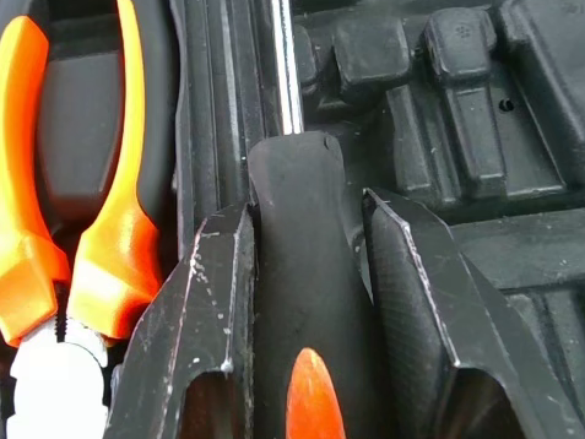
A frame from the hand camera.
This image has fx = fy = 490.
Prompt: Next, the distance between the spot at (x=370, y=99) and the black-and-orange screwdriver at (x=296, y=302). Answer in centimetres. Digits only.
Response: 6.2

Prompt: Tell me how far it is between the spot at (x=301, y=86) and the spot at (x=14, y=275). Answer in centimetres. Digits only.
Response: 7.4

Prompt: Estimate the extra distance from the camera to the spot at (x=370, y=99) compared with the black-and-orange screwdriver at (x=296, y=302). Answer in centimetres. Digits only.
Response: 4.1

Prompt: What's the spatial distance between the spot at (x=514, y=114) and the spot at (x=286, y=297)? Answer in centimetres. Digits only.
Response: 7.5

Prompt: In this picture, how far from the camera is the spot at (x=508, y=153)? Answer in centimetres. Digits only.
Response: 11.2

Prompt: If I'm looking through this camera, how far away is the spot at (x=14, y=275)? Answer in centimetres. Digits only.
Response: 9.4

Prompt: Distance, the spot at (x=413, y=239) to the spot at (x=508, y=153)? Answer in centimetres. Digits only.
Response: 5.1

